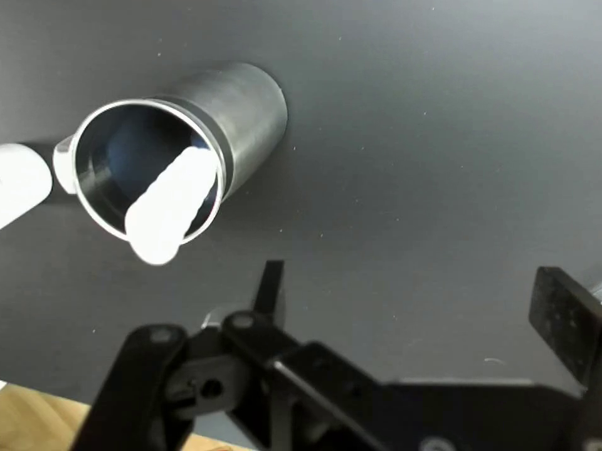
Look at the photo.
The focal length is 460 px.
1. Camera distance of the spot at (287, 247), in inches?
20.4 inches or so.
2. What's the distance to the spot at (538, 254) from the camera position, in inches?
That's 19.3 inches.
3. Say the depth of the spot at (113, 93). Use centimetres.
Roughly 47.1 centimetres.
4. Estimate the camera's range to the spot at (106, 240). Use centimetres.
Somewhere near 53.8 centimetres.
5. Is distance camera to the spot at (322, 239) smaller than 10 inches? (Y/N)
N
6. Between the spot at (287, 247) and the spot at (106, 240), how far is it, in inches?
That's roughly 8.2 inches.
